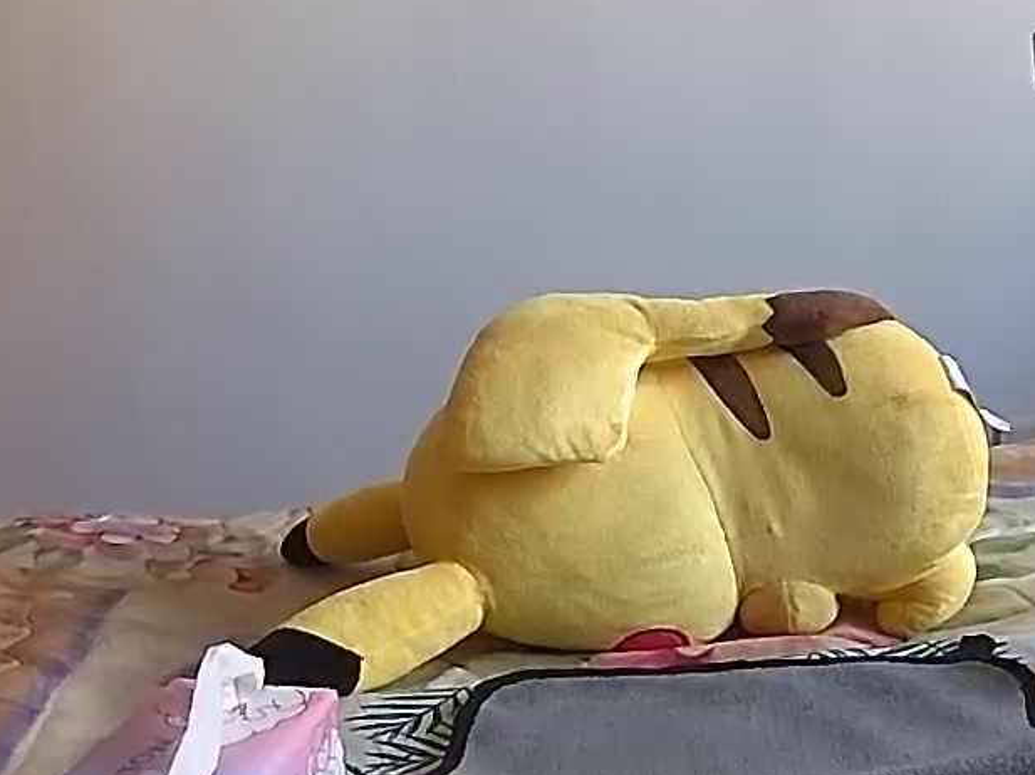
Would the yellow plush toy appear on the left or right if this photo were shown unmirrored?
right

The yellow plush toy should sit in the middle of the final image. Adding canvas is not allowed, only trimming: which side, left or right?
left

